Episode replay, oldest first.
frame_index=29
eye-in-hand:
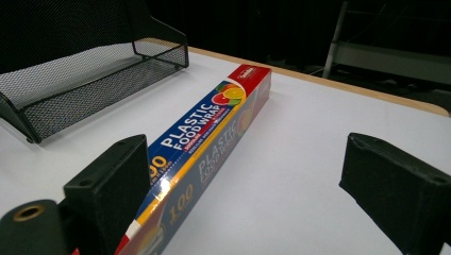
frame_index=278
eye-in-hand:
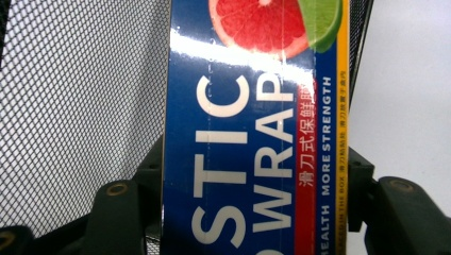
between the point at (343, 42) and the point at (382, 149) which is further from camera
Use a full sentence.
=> Out of the point at (343, 42) and the point at (382, 149), the one further from the camera is the point at (382, 149).
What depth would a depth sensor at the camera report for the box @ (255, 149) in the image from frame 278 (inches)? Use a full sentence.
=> Measured from the camera, the box @ (255, 149) in the image from frame 278 is 2.5 in away.
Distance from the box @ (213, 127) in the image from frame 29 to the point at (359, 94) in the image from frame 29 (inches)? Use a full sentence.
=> A string stretched from the point at (359, 94) in the image from frame 29 to the box @ (213, 127) in the image from frame 29 would measure 13.7 in.
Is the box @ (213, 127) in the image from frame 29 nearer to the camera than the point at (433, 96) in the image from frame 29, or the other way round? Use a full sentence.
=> In the comparison between the point at (433, 96) in the image from frame 29 and the box @ (213, 127) in the image from frame 29, the closer to the camera is the box @ (213, 127) in the image from frame 29.
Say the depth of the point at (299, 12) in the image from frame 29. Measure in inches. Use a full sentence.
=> From where the picture was taken, the point at (299, 12) in the image from frame 29 is about 73.8 in away.
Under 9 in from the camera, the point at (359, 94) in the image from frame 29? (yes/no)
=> no
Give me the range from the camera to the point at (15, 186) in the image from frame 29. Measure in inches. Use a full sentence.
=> The estimated depth of the point at (15, 186) in the image from frame 29 from the camera is 9.9 in.
